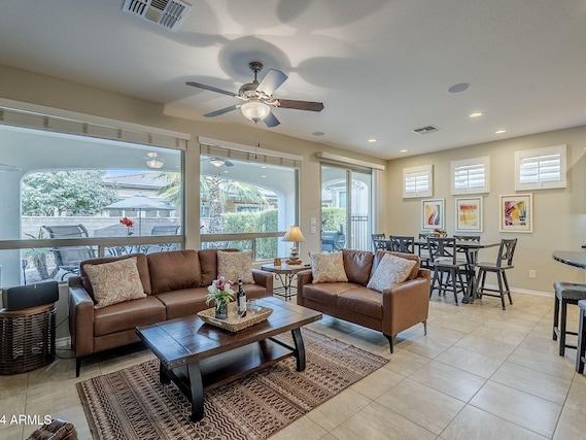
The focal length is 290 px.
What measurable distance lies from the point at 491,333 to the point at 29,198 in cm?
530

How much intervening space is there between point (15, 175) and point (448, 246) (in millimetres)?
5677

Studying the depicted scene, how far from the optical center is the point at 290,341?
3.14 meters

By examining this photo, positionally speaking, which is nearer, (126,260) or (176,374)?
(176,374)

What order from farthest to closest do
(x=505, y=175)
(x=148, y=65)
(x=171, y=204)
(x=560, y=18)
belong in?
(x=505, y=175), (x=171, y=204), (x=148, y=65), (x=560, y=18)

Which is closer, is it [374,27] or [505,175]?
[374,27]

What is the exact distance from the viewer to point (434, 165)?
6266 mm

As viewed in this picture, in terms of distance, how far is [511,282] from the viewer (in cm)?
519

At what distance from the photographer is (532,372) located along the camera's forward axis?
2407 mm

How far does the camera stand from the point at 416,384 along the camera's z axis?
2278 mm

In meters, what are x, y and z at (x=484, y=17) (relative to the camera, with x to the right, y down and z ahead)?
(1.40, -1.48, 2.08)

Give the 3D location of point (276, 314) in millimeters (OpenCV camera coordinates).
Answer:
(-139, 830, 2578)

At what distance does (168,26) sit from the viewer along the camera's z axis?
2.27m

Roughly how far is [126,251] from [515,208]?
20.6ft

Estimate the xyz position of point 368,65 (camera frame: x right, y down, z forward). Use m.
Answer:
(0.73, -1.49, 2.80)

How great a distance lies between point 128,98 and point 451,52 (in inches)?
141

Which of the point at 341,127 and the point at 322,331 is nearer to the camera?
the point at 322,331

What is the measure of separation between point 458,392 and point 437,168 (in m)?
5.08

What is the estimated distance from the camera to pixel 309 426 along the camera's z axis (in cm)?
187

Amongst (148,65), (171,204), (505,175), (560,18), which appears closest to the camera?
(560,18)

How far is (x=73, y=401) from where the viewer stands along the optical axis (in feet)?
7.22

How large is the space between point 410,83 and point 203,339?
320cm

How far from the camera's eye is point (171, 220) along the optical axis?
162 inches
